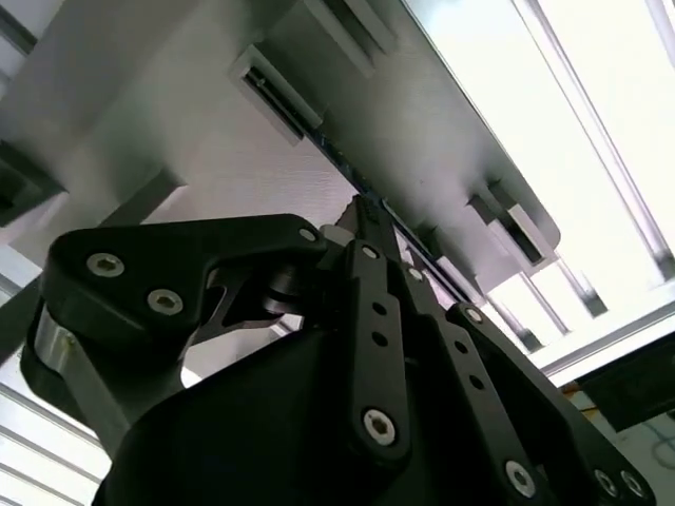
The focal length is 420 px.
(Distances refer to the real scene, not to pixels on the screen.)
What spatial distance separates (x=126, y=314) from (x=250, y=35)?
12.8cm

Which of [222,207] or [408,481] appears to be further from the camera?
[222,207]

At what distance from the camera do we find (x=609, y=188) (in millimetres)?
192

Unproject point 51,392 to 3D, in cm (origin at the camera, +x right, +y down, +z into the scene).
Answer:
(-5.8, 2.9, 8.4)

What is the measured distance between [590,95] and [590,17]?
0.030 metres

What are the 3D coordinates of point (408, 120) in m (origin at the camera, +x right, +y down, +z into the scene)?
(0.030, -0.054, 0.173)

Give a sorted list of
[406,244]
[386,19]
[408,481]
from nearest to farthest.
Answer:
[408,481]
[386,19]
[406,244]

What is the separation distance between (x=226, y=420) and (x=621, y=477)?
78 mm

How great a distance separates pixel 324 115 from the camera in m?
0.172

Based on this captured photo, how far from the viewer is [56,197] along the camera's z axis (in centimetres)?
18.8

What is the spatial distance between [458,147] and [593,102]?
0.191 feet

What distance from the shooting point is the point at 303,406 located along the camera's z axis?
71 millimetres

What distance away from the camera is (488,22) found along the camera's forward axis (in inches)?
6.26

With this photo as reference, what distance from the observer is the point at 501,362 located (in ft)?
0.359

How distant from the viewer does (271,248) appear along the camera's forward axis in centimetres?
10.6

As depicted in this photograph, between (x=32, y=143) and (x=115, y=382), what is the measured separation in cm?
16.2

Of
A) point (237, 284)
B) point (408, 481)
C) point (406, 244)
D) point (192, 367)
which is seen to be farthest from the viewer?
point (192, 367)

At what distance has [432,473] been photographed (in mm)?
70

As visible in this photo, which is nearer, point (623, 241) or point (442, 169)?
point (442, 169)

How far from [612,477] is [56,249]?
0.113 m

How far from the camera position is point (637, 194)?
19.4 cm

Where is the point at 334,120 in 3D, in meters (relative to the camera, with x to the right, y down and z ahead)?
(-0.001, -0.053, 0.173)

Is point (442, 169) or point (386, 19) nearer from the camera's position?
point (386, 19)
